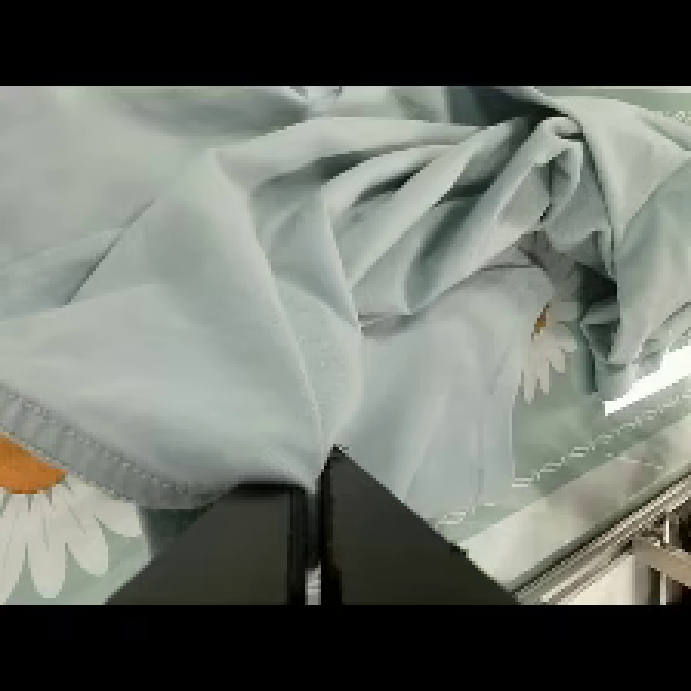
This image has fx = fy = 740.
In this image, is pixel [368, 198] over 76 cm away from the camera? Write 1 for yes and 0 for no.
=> 0
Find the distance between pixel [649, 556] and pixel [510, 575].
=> 15.4 cm
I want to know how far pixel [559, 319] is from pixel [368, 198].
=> 20.4 cm
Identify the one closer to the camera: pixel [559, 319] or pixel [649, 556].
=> pixel [559, 319]
